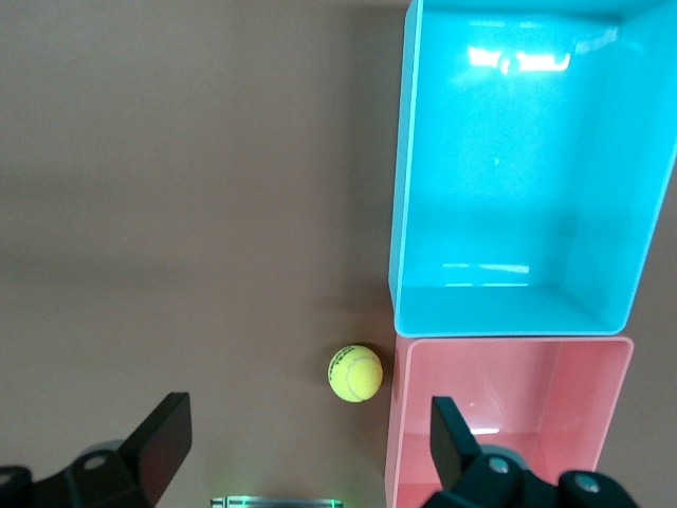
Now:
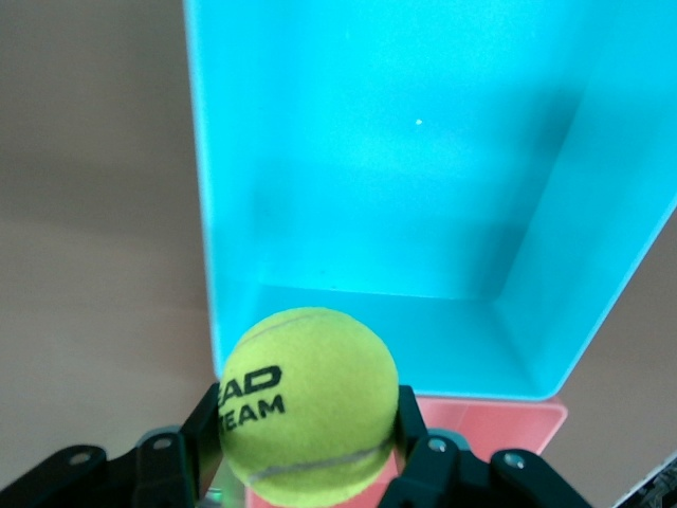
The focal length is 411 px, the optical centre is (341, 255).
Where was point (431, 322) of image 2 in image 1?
[519, 298]
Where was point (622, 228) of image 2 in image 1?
[639, 202]
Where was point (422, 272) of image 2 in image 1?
[506, 266]
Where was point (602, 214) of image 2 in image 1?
[625, 199]
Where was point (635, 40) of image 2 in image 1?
[619, 102]
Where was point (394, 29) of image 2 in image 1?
[479, 109]
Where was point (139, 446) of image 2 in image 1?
on the gripper
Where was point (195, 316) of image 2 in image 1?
[343, 315]
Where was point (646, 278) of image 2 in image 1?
[669, 261]
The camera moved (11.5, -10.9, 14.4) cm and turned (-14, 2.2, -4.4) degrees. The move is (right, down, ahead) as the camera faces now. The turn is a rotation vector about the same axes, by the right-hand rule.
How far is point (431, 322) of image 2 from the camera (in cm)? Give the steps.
Match in image 1: (519, 298)
Lens distortion: small
Without the rotation = (519, 298) rotated by (14, -2.2, 4.4) degrees = (501, 210)
Parallax in y = 210 − 322 = -112 px
Pixels from centre = 210 − 255 = -45 px
Depth = (focal length × move down − pixels from centre × move ahead) ÷ parallax = (411 × (-10.9) − (-45) × 14.4) ÷ (-112) = (-4479.9 − (-648)) ÷ (-112) = -3831.9 ÷ (-112) = 34.2 cm
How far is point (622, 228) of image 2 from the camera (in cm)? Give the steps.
Match in image 1: (639, 202)
Lens distortion: small
Without the rotation = (639, 202) rotated by (14, -2.2, 4.4) degrees = (638, 121)
Parallax in y = 121 − 228 = -107 px
Pixels from centre = 121 − 255 = -134 px
Depth = (focal length × move down − pixels from centre × move ahead) ÷ parallax = (411 × (-10.9) − (-134) × 14.4) ÷ (-107) = (-4479.9 − (-1929.6)) ÷ (-107) = -2550.3 ÷ (-107) = 23.8 cm
